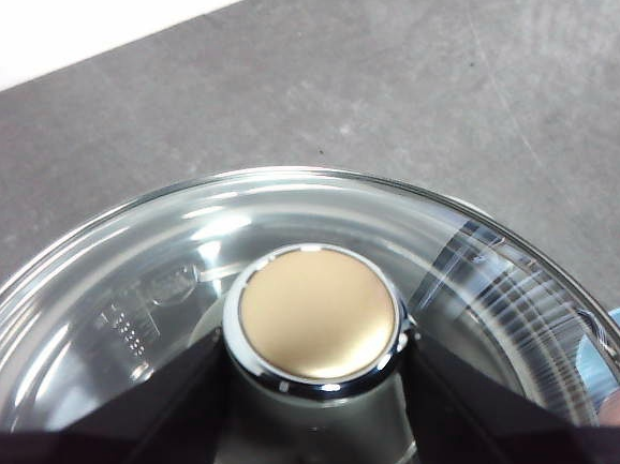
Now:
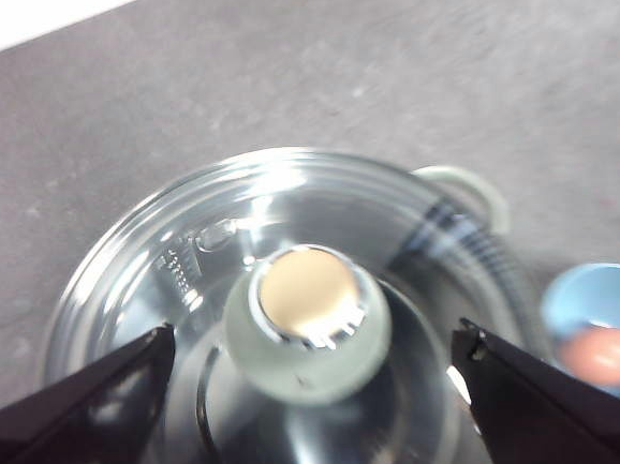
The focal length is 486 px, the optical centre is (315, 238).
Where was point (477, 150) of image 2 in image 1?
[478, 184]
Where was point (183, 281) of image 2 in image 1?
[136, 342]
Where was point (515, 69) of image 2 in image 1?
[511, 99]
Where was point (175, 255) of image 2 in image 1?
[120, 311]
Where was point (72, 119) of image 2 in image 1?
[39, 169]
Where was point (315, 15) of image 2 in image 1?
[299, 56]
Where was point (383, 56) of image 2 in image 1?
[371, 92]
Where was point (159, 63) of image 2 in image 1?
[135, 109]
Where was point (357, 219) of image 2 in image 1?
hidden
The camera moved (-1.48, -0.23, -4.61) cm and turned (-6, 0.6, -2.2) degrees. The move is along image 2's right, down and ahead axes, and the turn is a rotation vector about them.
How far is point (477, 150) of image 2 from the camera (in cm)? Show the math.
Same point in image 1: (478, 184)
Lens distortion: small
With the camera's turn undone = (478, 184) rotated by (6, -0.6, 2.2) degrees = (478, 138)
Disparity in y = 138 - 150 = -12 px
Pixels from centre = 138 - 238 = -100 px
Depth = (focal length * move down - pixels from centre * move ahead) / disparity = (486 * (-0.23) - (-100) * (-4.61)) / (-12) = (-111.78 - 461) / (-12) = -572.78 / (-12) = 47.7 cm
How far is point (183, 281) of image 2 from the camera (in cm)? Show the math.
Same point in image 1: (136, 342)
Lens distortion: small
With the camera's turn undone = (136, 342) rotated by (6, -0.6, 2.2) degrees = (130, 283)
Disparity in x = 130 - 183 = -53 px
Pixels from centre = 130 - 315 = -185 px
Depth = (focal length * move right - pixels from centre * move ahead) / disparity = (486 * (-1.48) - (-185) * (-4.61)) / (-53) = (-719.28 - 852.85) / (-53) = -1572.13 / (-53) = 29.7 cm
